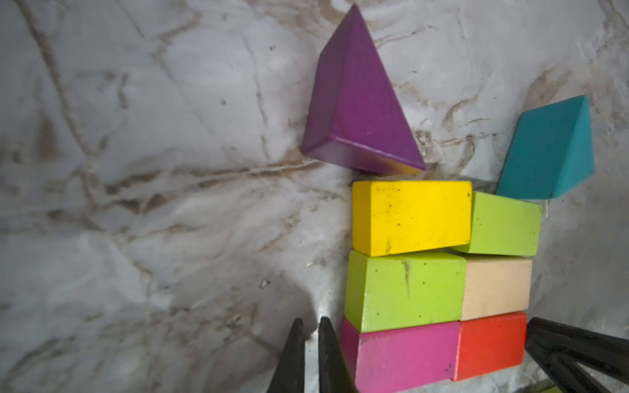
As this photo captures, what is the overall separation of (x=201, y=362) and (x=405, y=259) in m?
0.091

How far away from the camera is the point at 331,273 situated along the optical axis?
0.334 feet

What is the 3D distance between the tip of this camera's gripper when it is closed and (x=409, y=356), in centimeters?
4.8

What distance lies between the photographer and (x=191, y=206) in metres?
0.081

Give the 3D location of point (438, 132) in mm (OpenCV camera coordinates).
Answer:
(69, -36, 121)

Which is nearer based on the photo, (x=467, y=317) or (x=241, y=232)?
(x=241, y=232)

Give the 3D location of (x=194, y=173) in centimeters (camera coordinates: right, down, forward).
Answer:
(-4.3, -1.0, 8.1)

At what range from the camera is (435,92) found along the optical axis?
0.119 metres

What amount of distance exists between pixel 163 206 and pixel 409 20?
13.7 cm

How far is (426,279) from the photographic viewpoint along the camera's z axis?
0.102m

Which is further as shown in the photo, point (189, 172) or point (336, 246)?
point (336, 246)

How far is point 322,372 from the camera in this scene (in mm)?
75

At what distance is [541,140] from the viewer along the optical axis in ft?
0.420

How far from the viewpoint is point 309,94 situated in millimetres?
95

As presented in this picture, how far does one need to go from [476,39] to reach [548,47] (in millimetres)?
72

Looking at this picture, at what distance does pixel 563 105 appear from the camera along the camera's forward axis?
12.5 cm

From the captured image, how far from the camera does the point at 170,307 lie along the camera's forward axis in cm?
8.0

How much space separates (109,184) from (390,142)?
9.4 centimetres

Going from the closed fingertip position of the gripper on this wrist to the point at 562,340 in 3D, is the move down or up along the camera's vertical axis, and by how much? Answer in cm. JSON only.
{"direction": "down", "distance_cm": 2.8}

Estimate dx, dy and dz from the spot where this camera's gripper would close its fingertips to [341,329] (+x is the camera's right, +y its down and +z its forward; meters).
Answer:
(0.014, 0.005, 0.009)

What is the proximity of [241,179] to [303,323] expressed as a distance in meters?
0.064

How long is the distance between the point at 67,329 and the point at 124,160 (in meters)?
0.053

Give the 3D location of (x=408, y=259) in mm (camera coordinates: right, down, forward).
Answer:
(43, 24, 98)

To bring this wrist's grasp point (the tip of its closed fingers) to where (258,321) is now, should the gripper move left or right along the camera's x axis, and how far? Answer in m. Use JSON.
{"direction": "left", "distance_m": 0.022}
